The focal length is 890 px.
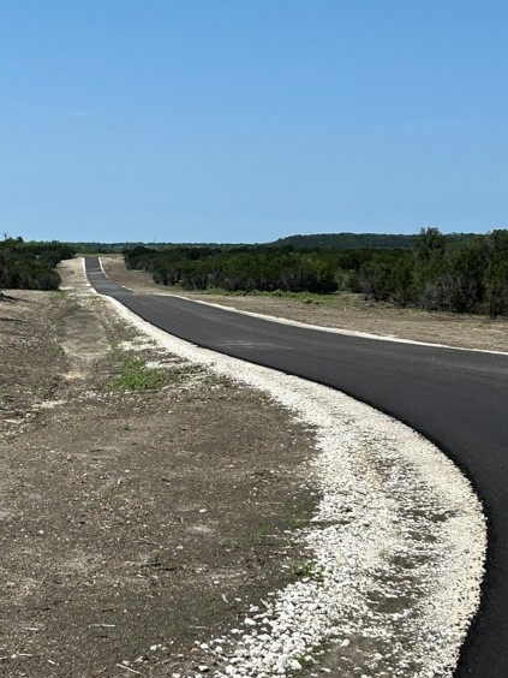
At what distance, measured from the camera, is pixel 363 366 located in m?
21.8

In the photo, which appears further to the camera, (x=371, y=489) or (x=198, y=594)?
(x=371, y=489)

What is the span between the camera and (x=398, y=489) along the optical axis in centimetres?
977

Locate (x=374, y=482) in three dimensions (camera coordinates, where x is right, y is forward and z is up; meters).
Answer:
(1.36, 10.10, -1.63)

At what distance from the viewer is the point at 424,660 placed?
550cm

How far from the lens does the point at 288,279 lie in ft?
245

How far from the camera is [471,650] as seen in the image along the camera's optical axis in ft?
18.5

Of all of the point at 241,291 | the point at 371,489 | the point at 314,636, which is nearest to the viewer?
the point at 314,636

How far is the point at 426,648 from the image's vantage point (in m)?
5.67

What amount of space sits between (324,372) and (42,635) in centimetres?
1533

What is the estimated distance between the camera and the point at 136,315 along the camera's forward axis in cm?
4443

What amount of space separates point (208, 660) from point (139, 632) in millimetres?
618

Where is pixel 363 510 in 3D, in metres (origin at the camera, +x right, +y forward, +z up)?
(1.09, 8.91, -1.71)

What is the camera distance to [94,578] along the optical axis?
686 cm

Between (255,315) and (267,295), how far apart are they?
83.4ft

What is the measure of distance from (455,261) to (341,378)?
30.8 meters

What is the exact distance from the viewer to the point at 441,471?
10562 mm

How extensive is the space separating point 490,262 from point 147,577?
140 feet

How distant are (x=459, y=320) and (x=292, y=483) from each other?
109 ft

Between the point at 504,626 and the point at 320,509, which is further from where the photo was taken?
the point at 320,509

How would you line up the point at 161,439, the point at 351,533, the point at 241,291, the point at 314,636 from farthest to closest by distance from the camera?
the point at 241,291 → the point at 161,439 → the point at 351,533 → the point at 314,636

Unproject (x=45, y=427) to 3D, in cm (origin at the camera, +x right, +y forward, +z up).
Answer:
(-334, 1412, -141)

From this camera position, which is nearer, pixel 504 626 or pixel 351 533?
pixel 504 626
